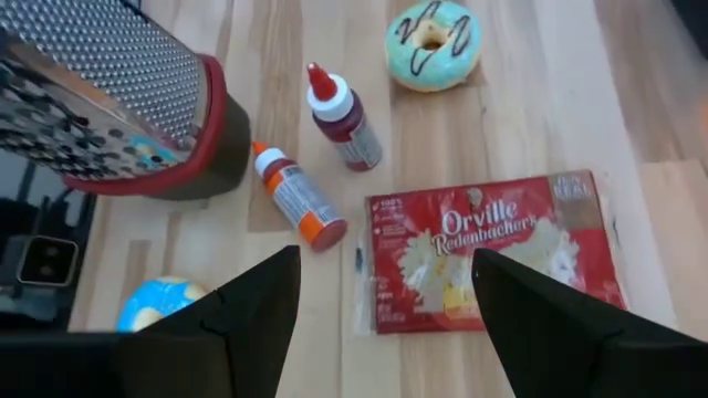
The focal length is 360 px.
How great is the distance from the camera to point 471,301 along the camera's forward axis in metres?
0.24

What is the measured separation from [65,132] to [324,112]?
15.6 cm

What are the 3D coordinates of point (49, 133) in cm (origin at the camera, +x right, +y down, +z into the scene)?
(-18.3, -4.1, 21.5)

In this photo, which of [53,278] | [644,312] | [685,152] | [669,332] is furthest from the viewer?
[53,278]

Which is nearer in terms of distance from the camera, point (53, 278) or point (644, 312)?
point (644, 312)

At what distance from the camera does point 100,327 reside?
334mm

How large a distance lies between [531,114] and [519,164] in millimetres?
44

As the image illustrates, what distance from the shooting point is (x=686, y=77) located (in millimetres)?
264

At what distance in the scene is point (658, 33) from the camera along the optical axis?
27.9 centimetres

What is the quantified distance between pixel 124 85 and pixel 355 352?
23.6cm

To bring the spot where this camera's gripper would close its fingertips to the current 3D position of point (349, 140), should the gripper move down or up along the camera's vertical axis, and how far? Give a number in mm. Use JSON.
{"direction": "up", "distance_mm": 61}

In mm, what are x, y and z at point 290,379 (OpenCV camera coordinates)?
(-49, 137, 275)

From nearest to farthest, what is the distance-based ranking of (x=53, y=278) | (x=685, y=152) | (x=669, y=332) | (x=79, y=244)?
(x=669, y=332), (x=685, y=152), (x=53, y=278), (x=79, y=244)

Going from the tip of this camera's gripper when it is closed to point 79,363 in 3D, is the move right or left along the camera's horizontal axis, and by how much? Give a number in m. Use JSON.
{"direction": "left", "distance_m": 0.038}

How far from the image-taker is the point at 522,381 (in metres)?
0.08

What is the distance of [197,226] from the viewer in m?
0.34

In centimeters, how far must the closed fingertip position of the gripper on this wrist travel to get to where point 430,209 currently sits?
17.0

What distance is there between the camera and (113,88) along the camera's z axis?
210 mm

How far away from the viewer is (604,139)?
10.49 inches

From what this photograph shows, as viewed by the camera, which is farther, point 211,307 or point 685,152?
point 685,152

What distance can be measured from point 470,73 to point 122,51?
260 millimetres

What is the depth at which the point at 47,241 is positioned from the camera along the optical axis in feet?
1.10

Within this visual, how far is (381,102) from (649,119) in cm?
20.5

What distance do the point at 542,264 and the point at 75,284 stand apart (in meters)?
0.42

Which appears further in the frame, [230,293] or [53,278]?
[53,278]

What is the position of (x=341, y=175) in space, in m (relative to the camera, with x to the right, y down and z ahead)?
(-0.011, -0.022, 0.315)

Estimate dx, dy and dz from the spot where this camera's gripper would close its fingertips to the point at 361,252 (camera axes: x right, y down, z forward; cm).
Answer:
(-0.5, 2.2, 17.5)
